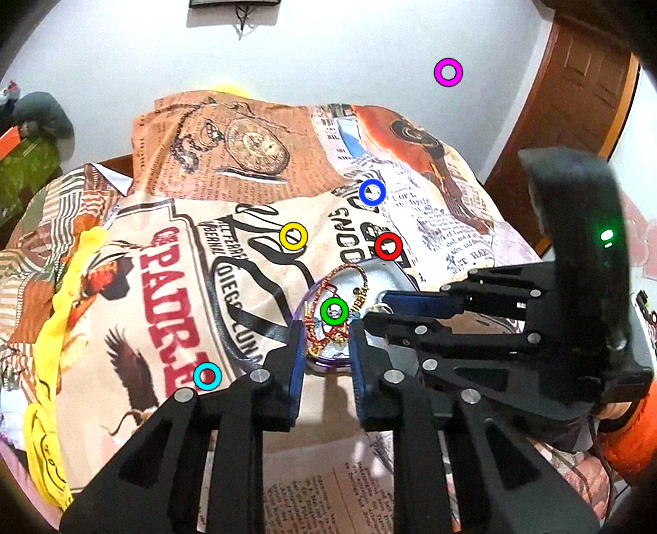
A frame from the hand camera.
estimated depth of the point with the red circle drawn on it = 24.9 centimeters
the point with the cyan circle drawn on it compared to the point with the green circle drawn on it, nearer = The point with the cyan circle drawn on it
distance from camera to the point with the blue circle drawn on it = 30.6 centimeters
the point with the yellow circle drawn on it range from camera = 24.9 centimeters
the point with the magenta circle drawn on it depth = 109.4 centimeters
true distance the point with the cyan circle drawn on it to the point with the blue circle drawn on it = 26.9 centimeters
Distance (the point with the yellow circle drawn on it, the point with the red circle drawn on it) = 9.5 centimeters
